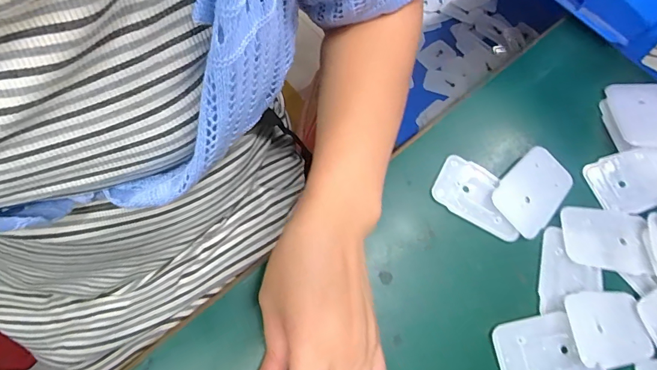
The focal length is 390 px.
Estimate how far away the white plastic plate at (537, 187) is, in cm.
30.5
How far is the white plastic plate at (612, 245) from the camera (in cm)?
29.4
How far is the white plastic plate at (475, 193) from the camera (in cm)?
30.3
